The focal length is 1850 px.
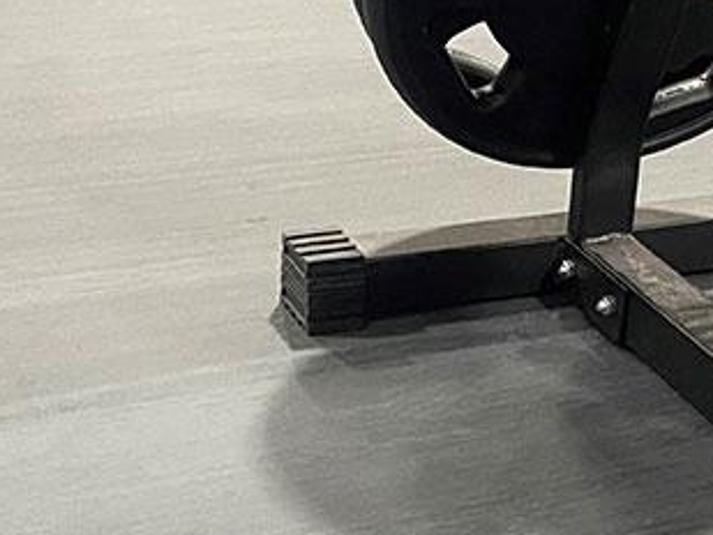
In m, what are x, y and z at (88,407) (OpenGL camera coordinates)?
(-0.18, -0.10, -1.28)

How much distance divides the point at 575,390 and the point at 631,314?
0.26 ft

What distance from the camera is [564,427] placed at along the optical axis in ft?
4.17

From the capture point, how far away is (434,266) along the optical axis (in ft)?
4.59

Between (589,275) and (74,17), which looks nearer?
(589,275)

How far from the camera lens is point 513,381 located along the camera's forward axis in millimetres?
1324

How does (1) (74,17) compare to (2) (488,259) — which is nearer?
(2) (488,259)

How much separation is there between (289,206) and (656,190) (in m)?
0.35

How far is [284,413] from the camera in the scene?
128 cm

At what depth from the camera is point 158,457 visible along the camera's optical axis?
1227 millimetres

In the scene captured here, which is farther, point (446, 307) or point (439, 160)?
point (439, 160)

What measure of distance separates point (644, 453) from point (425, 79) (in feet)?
0.96

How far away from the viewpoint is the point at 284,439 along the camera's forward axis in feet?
4.11

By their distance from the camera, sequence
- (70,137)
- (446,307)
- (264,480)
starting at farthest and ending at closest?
(70,137) > (446,307) > (264,480)

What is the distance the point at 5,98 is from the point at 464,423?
2.29ft

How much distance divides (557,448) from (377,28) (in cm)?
31

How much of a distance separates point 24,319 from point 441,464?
1.17 feet

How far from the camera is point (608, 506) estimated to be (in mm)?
1188

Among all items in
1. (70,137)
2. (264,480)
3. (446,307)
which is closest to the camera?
(264,480)

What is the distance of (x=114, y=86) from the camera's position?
71.5 inches

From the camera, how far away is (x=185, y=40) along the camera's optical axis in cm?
194

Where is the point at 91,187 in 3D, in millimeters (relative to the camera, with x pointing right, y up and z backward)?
(-228, 69, -1604)

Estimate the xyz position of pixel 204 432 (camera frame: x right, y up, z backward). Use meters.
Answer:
(-0.10, -0.11, -1.26)
